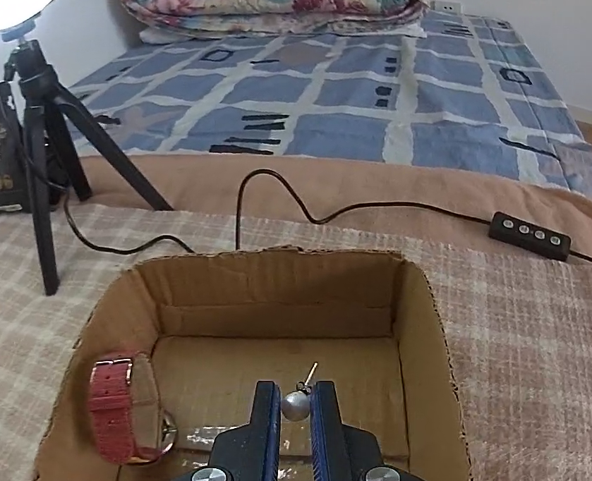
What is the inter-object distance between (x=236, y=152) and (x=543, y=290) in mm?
353

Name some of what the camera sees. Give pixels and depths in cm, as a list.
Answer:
- bed [551, 322]: 25.0 cm
- pink watch [117, 410]: 16.8 cm
- pearl earring [295, 405]: 11.6 cm
- open cardboard box [417, 301]: 21.4 cm

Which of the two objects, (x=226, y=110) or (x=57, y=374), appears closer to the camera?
(x=57, y=374)

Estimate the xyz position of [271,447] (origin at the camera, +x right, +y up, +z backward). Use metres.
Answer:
(-0.005, -0.045, -0.088)

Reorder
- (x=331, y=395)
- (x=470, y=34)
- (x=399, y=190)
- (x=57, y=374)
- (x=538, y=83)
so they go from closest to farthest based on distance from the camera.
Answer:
(x=331, y=395), (x=57, y=374), (x=399, y=190), (x=538, y=83), (x=470, y=34)

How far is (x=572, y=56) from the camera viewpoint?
1122 mm

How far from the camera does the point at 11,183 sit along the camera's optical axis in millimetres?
388

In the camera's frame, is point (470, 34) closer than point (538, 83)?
No

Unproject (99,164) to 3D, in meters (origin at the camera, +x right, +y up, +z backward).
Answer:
(-0.230, 0.093, -0.472)

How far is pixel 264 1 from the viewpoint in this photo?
88.2cm

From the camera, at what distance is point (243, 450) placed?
0.086 m

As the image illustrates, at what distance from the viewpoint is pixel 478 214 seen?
1.128ft

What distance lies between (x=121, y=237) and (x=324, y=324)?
0.207 meters

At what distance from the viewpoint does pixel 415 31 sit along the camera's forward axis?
2.935 feet

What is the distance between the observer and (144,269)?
24.0 cm

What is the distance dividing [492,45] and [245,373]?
95.0 cm

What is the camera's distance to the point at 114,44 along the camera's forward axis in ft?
3.261

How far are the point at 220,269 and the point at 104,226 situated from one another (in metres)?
0.193
